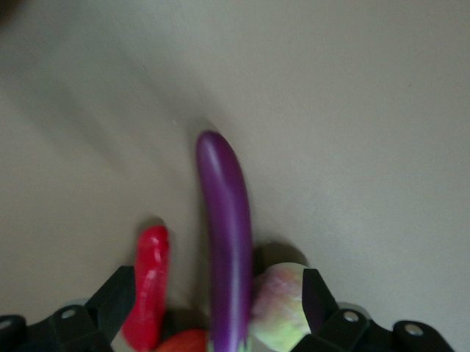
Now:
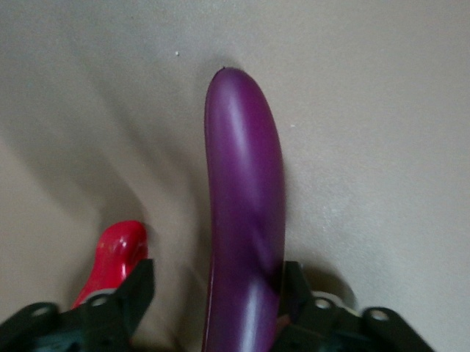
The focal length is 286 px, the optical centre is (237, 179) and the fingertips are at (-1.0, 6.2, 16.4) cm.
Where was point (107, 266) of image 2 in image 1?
[146, 255]
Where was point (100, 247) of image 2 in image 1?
[141, 244]
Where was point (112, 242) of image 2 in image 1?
[148, 239]
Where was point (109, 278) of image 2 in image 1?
[148, 261]
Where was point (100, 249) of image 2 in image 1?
[140, 245]
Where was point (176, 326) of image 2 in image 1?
[192, 292]
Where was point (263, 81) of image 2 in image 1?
[228, 133]
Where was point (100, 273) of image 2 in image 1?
[142, 259]
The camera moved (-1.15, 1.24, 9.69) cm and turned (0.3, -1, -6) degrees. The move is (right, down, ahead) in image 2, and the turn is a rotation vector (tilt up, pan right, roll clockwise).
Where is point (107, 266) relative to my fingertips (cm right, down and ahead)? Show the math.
Same point in image 1: (146, 255)
Lens distortion: small
Without the rotation = (146, 255) rotated by (-0.3, 1, 6) degrees = (144, 247)
Shift in x = 144 - 107 = 37 px
Pixels from centre = 144 - 237 = -93 px
Depth = (focal length × move right - pixels from centre × move ahead) / shift = (286 × (-1.15) - (-93) × 9.69) / 37 = (-328.9 - (-901.17)) / 37 = 572.27 / 37 = 15.5 cm
Right of the camera = (x - centre x) × depth / focal length = (107 - 237) × 15.5 / 286 = -7.0 cm
Down from the camera = (y - centre y) × depth / focal length = (266 - 179) × 15.5 / 286 = 4.7 cm
Offset = (right, down, depth) - fingertips = (-7.0, 4.7, 15.5) - (-1.0, 6.2, 16.4) = (-6.0, -1.5, -0.9) cm
Would the fingertips close on that exact spot? no
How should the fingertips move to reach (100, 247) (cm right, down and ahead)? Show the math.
Same point in image 1: (141, 244)
Lens distortion: small
Without the rotation = (141, 244) rotated by (-0.3, 1, 6) degrees = (140, 235)
Shift in x = 140 - 100 = 40 px
Pixels from centre = 140 - 237 = -97 px
Depth = (focal length × move right - pixels from centre × move ahead) / shift = (286 × (-1.15) - (-97) × 9.69) / 40 = (-328.9 - (-939.93)) / 40 = 611.03 / 40 = 15.3 cm
Right of the camera = (x - centre x) × depth / focal length = (100 - 237) × 15.3 / 286 = -7.3 cm
Down from the camera = (y - centre y) × depth / focal length = (247 - 179) × 15.3 / 286 = 3.6 cm
Offset = (right, down, depth) - fingertips = (-7.3, 3.6, 15.3) - (-1.0, 6.2, 16.4) = (-6.3, -2.6, -1.1) cm
Would the fingertips close on that exact spot? no
